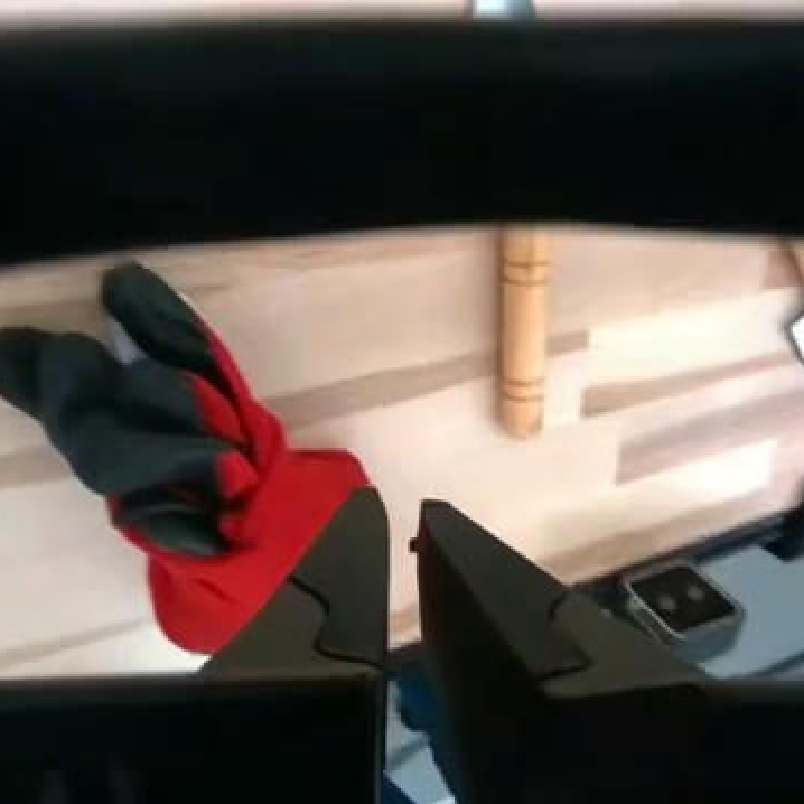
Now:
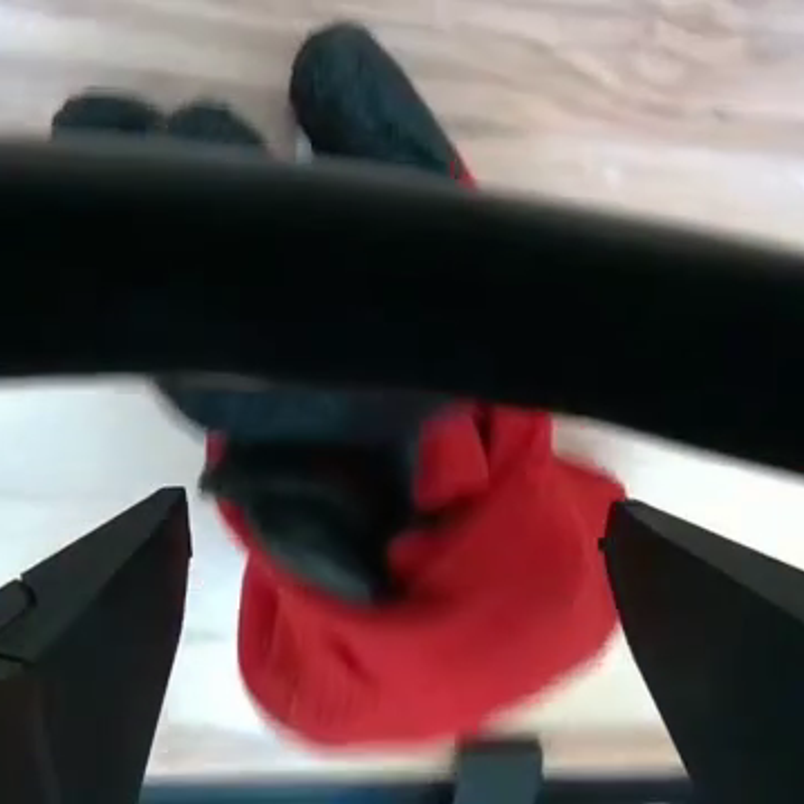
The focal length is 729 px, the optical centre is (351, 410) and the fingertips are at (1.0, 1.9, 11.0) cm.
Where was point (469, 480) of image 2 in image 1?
[247, 481]
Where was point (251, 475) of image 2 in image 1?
[136, 508]
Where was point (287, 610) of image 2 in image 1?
[176, 576]
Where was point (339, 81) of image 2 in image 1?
[131, 296]
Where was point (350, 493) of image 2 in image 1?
[194, 500]
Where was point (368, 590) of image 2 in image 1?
[214, 548]
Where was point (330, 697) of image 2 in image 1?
[212, 615]
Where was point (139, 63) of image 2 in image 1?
[11, 304]
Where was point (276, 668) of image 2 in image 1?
[180, 612]
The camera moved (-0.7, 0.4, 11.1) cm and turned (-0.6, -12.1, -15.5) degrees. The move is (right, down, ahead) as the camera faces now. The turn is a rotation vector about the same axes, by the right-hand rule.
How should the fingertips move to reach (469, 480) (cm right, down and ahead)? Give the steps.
In image 1: (247, 481)
Lens distortion: small
Without the rotation = (247, 481) rotated by (0.6, 12.1, 15.5) degrees = (386, 463)
Disparity in x = 386 - 469 = -83 px
Pixels from centre = 386 - 351 = 35 px
Depth = (focal length · move right - pixels from centre · move ahead) / disparity = (729 · (-0.7) - 35 · 11.1) / (-83) = (-510.3 - 388.5) / (-83) = -898.8 / (-83) = 10.8 cm
Right of the camera = (x - centre x) · depth / focal length = (469 - 351) · 10.8 / 729 = 1.7 cm
Down from the camera = (y - centre y) · depth / focal length = (480 - 410) · 10.8 / 729 = 1.0 cm
From the fingertips = (right, down, depth) - fingertips = (1.7, 1.0, 10.8) - (1.0, 1.9, 11.0) = (0.7, -0.9, -0.2) cm
Is that point where the fingertips would close? yes
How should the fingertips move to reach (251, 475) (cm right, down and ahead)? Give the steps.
In image 1: (136, 508)
Lens distortion: small
Without the rotation = (136, 508) rotated by (0.6, 12.1, 15.5) degrees = (278, 458)
Disparity in x = 278 - 251 = 27 px
Pixels from centre = 278 - 351 = -73 px
Depth = (focal length · move right - pixels from centre · move ahead) / disparity = (729 · (-0.7) - (-73) · 11.1) / 27 = (-510.3 - (-810.3)) / 27 = 300 / 27 = 11.1 cm
Right of the camera = (x - centre x) · depth / focal length = (251 - 351) · 11.1 / 729 = -1.5 cm
Down from the camera = (y - centre y) · depth / focal length = (475 - 410) · 11.1 / 729 = 1.0 cm
From the fingertips = (right, down, depth) - fingertips = (-1.5, 1.0, 11.1) - (1.0, 1.9, 11.0) = (-2.5, -0.9, 0.1) cm
Is that point where the fingertips would close? maybe
